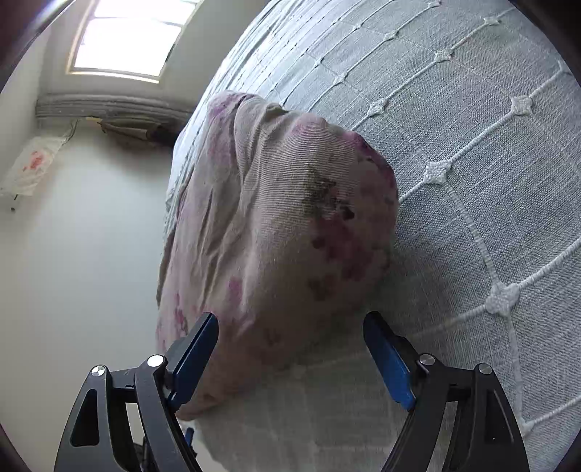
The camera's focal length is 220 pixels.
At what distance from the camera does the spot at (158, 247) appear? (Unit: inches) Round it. Around 65 in.
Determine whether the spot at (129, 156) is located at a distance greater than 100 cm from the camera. Yes.
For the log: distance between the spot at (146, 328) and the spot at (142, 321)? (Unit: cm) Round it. Around 6 cm.
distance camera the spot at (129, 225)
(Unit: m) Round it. Around 1.53 m.
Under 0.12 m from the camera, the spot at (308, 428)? No.
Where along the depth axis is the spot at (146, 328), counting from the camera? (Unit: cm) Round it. Around 128 cm.
